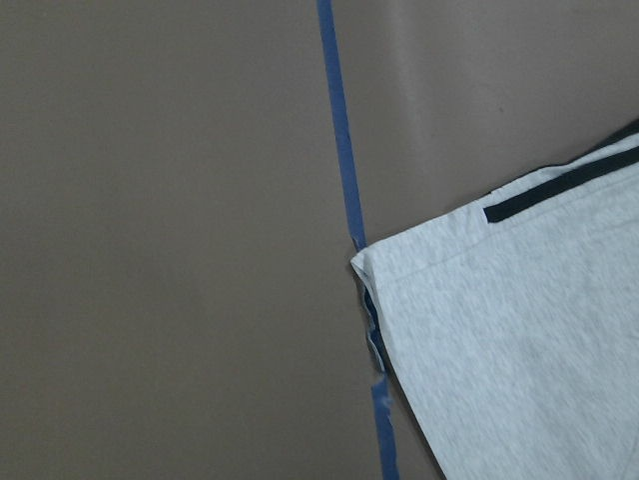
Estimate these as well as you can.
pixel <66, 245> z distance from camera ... 26.4 centimetres.
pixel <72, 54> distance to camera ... 28.5 centimetres.
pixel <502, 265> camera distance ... 30.9 centimetres.
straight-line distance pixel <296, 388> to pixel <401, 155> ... 16.4 centimetres.
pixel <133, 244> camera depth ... 27.0 centimetres.
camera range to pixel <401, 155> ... 31.2 centimetres.
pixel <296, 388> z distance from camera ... 27.1 centimetres.
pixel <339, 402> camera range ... 27.4 centimetres.
